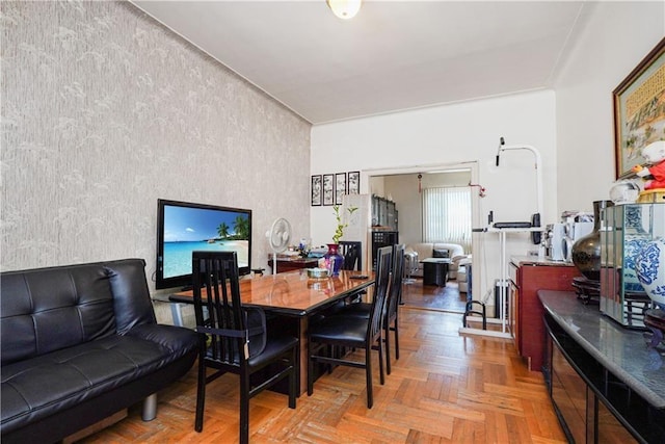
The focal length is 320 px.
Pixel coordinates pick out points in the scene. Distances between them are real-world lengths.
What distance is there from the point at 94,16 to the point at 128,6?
32 centimetres

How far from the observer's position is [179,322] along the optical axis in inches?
102

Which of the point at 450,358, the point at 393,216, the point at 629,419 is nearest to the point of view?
the point at 629,419

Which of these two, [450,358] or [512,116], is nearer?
[450,358]

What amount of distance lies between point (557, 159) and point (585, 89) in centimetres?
116

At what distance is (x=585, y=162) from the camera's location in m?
2.77

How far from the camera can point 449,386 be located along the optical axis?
2.22 metres

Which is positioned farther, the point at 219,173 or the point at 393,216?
the point at 393,216

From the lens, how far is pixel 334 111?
4617mm

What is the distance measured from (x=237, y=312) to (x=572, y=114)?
3596 millimetres

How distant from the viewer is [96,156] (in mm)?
2225

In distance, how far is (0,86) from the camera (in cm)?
176

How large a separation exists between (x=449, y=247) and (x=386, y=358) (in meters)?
5.16

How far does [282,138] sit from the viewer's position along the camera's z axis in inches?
173

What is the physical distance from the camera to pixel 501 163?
4043 millimetres

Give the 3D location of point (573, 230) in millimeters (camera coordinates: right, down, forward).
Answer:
(1706, 59, 2254)

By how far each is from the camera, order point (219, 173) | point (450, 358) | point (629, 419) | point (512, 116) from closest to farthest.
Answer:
point (629, 419) → point (450, 358) → point (219, 173) → point (512, 116)

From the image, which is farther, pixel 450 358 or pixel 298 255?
pixel 298 255

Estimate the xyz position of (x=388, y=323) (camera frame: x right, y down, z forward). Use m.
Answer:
(0.42, 0.77, 2.42)

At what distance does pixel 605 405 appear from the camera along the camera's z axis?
3.37 feet

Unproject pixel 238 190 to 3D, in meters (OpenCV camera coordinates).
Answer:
(-1.05, -0.35, 3.56)

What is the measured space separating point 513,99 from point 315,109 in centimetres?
259

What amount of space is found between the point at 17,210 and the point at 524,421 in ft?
10.3
